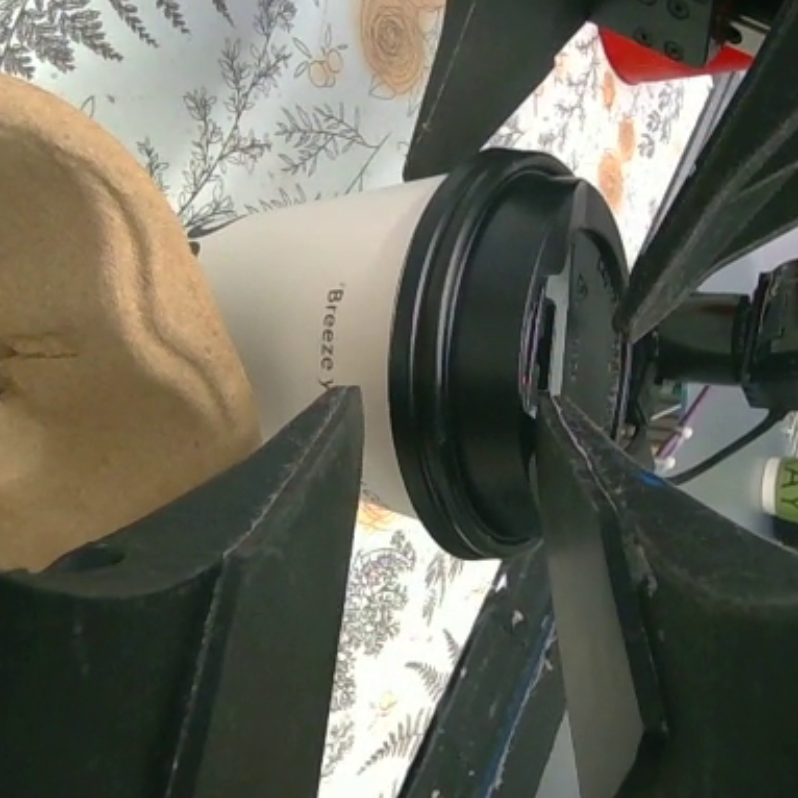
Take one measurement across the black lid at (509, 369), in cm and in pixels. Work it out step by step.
Physical span ~ 8.4 cm
Opposite edges: (509, 151), (509, 553)
Span in pixels = 553 - 151 = 402 px
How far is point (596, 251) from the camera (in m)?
0.190
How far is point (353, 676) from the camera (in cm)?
30.8
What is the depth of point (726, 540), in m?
0.080
